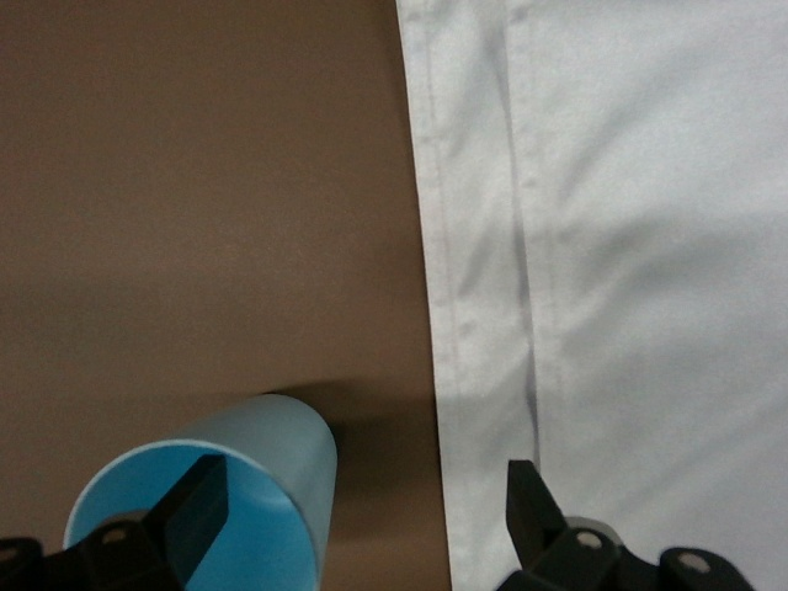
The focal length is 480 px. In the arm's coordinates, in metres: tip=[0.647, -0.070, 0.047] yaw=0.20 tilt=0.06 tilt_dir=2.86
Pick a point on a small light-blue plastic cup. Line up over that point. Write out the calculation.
Small light-blue plastic cup: at (275, 442)
Going straight down, the gripper lands at: (381, 432)
Error right in the picture ≈ -0.029 m
Error up in the picture ≈ 0.016 m (measured in the arm's xy plane; from this camera angle, the point appears below the landing spot)
Picture right, in the arm's axes = (cos(yaw), sin(yaw)) = (cos(0.20), sin(0.20)) = (0.980, 0.199)
Picture up, in the arm's axes = (-sin(yaw), cos(yaw)) = (-0.199, 0.980)
Move = error right * picture right + error up * picture up = -0.029 * (0.980, 0.199) + 0.016 * (-0.199, 0.980) = (-0.032, 0.010) m
New position = tip + move = (0.647, -0.070) + (-0.032, 0.010) = (0.615, -0.060) m
Distance to move = sqrt((-0.032)^2 + 0.010^2) = 0.034 m
Already lined up (within 0.02 m)? 0.034 >= 0.02, so no
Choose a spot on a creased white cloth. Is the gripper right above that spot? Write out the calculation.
Creased white cloth: at (600, 142)
Going straight down, the gripper lands at: (381, 432)
Error right in the picture ≈ 0.093 m
Error up in the picture ≈ 0.124 m
Picture right, in the arm's axes = (cos(yaw), sin(yaw)) = (cos(0.20), sin(0.20)) = (0.980, 0.199)
Picture up, in the arm's axes = (-sin(yaw), cos(yaw)) = (-0.199, 0.980)
Move = error right * picture right + error up * picture up = 0.093 * (0.980, 0.199) + 0.124 * (-0.199, 0.980) = (0.066, 0.140) m
New position = tip + move = (0.647, -0.070) + (0.066, 0.140) = (0.713, 0.070) m
Distance to move = sqrt(0.066^2 + 0.140^2) = 0.155 m
Lined up (within 0.02 m)? 0.155 >= 0.02, so no
